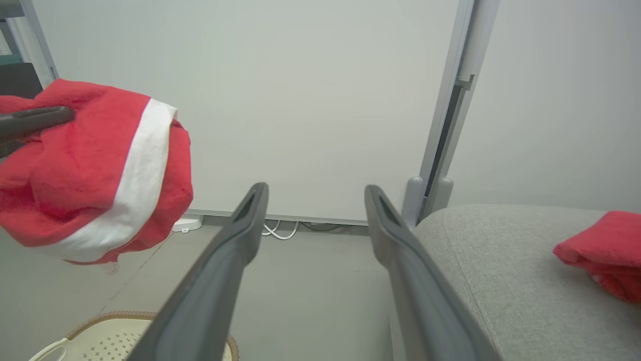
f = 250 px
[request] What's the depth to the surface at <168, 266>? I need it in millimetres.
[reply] 683
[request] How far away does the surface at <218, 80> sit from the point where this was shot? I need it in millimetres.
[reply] 578
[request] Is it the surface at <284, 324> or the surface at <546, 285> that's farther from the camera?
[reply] surface at <284, 324>
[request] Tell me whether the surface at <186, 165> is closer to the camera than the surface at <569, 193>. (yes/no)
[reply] Yes
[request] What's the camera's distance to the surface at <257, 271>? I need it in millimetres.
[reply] 678
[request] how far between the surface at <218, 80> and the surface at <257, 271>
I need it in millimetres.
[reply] 504
